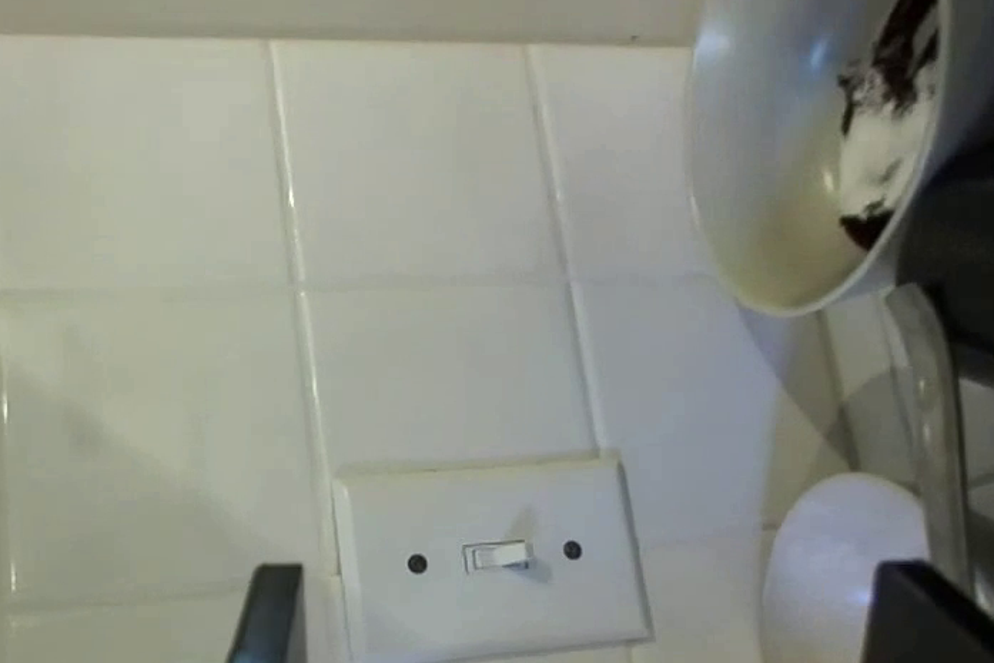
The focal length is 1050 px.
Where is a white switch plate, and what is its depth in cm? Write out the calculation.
Pixel: (448, 612)
Opposite edges: (341, 573), (633, 543)
Span in pixels = √((633 - 341)² + (573 - 543)²) = 294 px
Real span ≈ 11.4 cm
Depth = focal length · real span / span in pixels = 1050 · 11.4 / 294 = 40.7 cm
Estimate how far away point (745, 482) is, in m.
0.420
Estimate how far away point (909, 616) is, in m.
0.147
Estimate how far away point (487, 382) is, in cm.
40.6
